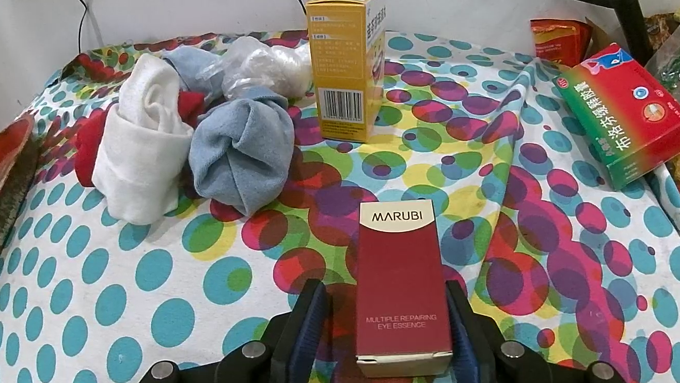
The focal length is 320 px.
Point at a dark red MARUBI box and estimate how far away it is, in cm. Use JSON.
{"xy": [404, 337], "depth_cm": 8.8}
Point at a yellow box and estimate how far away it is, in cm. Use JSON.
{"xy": [346, 19], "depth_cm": 13.0}
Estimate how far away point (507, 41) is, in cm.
29.6
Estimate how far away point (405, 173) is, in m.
0.175
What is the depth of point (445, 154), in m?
0.184
